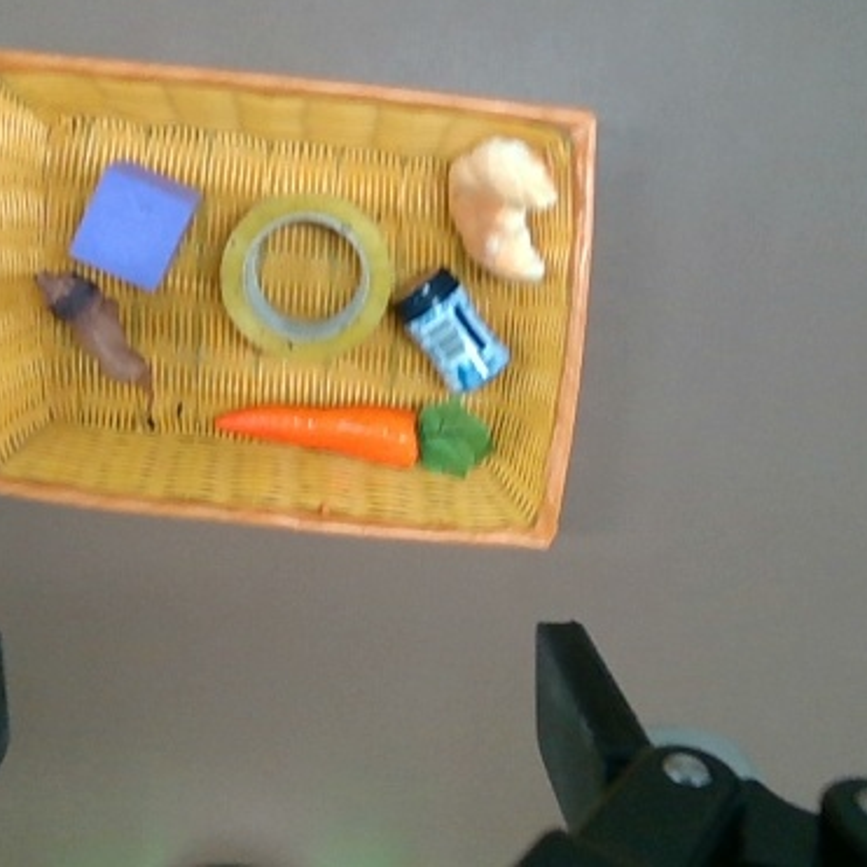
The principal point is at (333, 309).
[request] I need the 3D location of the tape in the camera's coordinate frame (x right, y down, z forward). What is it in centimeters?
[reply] (-1.5, 2.0, 60.3)
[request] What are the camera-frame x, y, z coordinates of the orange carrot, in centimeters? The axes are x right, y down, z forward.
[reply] (1.9, 8.5, 62.3)
